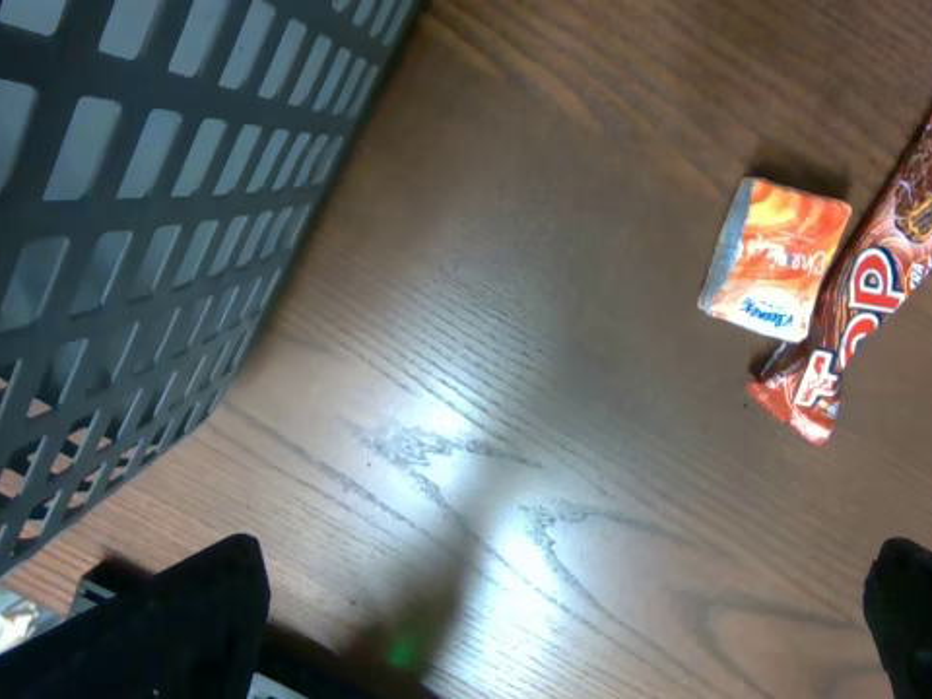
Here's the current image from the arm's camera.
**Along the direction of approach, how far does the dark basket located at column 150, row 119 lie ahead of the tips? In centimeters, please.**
It's 10 cm.

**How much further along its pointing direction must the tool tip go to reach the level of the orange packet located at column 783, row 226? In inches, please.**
Roughly 9 in.

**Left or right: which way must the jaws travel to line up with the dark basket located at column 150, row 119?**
Left for the dark basket located at column 150, row 119.

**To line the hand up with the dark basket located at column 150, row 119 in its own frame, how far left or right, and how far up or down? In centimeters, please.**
Move the gripper 11 cm left and 5 cm up.

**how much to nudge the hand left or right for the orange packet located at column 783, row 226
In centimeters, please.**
Should be 11 cm right.

